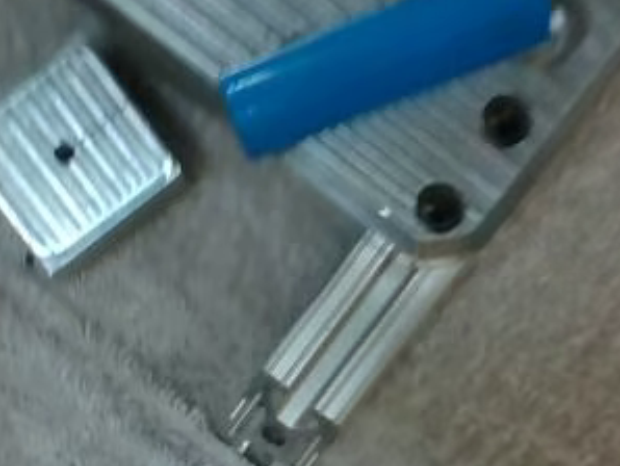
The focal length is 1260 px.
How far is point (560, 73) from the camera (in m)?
0.259
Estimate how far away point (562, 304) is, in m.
0.320
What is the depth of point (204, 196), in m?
0.322
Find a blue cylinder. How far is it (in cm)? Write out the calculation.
Position in the image: (481, 17)
Edges: (374, 12), (409, 97)
Apparent size = sqrt((409 - 374)^2 + (97 - 12)^2) = 92 px
Actual size: about 1.7 cm
Distance = focal length * actual size / apparent size = 1260 * 1.7 / 92 = 23.3 cm
